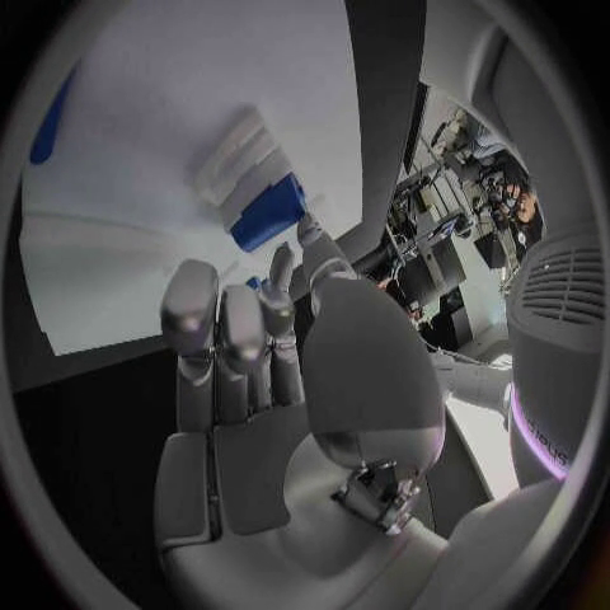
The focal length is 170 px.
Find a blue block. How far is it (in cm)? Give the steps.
Pixel: (280, 206)
Edge pixels: (257, 197), (281, 231)
Apparent size = sqrt((281 - 257)^2 + (231 - 197)^2) = 42 px
True size ≈ 2.8 cm
Depth = focal length * true size / apparent size = 170 * 2.8 / 42 = 11.3 cm
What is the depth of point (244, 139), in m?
0.080
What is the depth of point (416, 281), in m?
1.054
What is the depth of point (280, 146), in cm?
10.4
